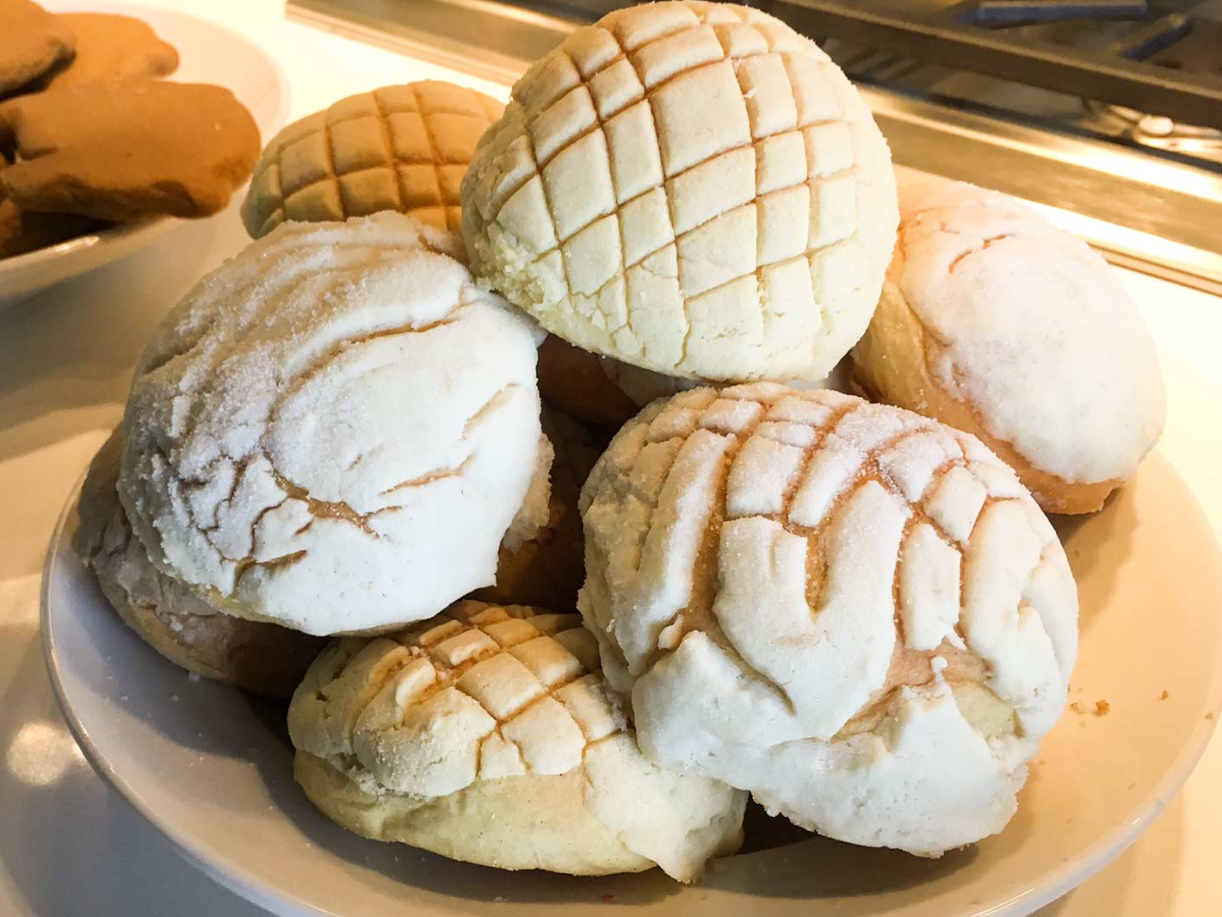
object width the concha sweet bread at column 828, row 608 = 11.3 cm
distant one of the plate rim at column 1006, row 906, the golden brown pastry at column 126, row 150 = The golden brown pastry
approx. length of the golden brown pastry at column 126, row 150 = 9.2 cm
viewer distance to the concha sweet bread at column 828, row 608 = 32.7 cm
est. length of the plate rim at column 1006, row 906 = 24.2 cm
